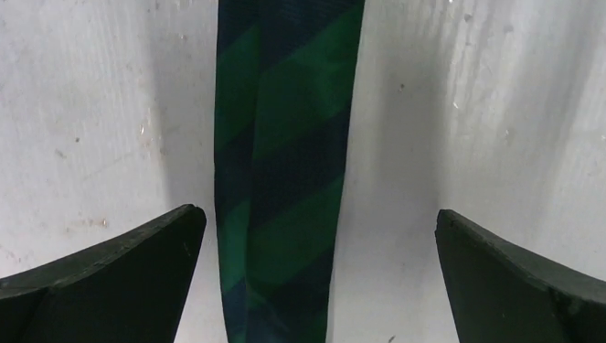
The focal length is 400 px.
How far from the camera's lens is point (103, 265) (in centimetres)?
9.1

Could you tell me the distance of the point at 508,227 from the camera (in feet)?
0.504

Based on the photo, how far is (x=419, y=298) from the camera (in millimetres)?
172

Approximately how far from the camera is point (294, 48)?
0.390ft

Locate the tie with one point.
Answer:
(280, 176)

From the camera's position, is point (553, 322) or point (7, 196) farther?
point (7, 196)

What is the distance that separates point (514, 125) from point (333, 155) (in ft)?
0.218

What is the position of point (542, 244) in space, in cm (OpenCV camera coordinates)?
(9.9, 3.0, 15.6)

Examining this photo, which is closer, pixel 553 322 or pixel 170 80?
pixel 553 322

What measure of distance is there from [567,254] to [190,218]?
0.151m

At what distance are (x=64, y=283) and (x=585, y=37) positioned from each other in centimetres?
16.0

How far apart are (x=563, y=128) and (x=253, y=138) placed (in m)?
0.111

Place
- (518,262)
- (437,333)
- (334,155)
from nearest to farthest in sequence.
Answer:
(518,262), (334,155), (437,333)

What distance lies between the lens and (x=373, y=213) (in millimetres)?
156

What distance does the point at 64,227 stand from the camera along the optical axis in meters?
0.171

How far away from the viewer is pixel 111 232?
0.557ft

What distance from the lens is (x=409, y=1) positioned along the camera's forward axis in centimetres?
12.3

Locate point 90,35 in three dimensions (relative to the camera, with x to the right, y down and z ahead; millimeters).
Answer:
(-71, -46, 137)
